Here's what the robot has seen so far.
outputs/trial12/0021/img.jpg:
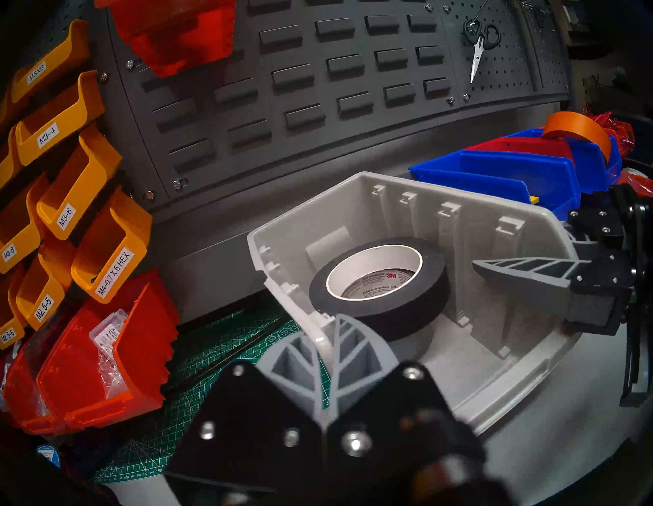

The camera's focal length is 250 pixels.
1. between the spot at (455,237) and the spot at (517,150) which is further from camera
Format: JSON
{"value": "spot at (517,150)"}
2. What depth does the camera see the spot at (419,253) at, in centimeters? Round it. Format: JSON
{"value_cm": 19}
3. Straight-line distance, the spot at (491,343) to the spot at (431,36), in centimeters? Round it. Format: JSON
{"value_cm": 43}
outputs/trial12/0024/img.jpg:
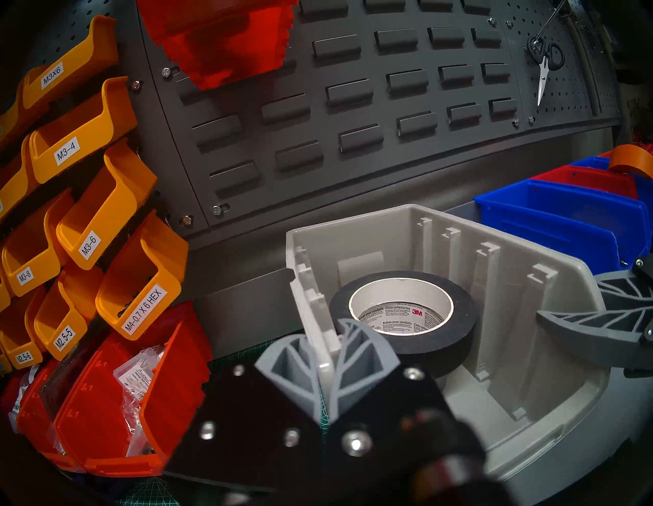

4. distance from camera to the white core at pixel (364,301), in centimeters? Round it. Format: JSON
{"value_cm": 21}
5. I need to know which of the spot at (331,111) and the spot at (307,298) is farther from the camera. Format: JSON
{"value": "spot at (331,111)"}
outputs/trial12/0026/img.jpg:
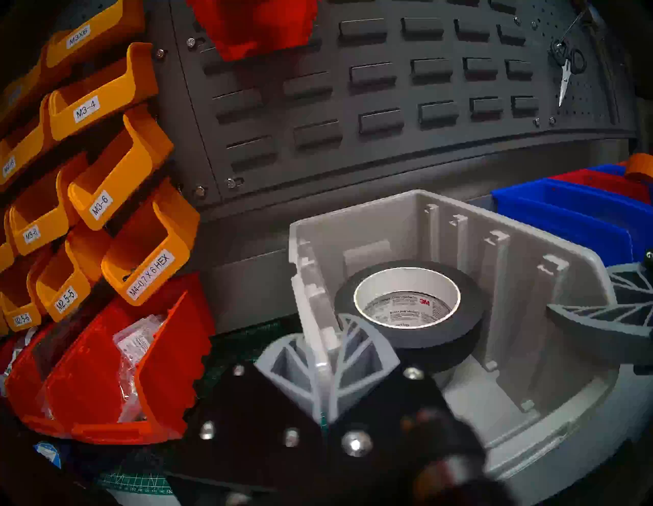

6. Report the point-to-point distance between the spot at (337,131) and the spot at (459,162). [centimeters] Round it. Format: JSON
{"value_cm": 17}
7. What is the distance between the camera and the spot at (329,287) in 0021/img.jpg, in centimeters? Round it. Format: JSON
{"value_cm": 20}
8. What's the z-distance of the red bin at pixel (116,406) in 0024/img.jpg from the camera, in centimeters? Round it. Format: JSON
{"value_cm": 19}
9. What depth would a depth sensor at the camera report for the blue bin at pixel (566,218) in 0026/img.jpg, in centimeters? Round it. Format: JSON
{"value_cm": 20}
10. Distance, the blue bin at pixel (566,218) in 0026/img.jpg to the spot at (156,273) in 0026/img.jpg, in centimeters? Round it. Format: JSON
{"value_cm": 38}
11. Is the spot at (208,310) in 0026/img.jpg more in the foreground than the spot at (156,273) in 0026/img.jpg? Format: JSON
{"value": false}
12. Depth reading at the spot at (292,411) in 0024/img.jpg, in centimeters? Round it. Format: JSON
{"value_cm": 6}
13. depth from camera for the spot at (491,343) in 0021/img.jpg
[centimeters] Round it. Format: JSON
{"value_cm": 18}
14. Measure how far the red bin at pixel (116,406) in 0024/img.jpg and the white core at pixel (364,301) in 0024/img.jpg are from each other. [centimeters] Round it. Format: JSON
{"value_cm": 25}
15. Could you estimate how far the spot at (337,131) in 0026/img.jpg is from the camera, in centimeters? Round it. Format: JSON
{"value_cm": 26}
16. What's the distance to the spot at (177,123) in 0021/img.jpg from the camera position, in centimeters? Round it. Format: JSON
{"value_cm": 26}
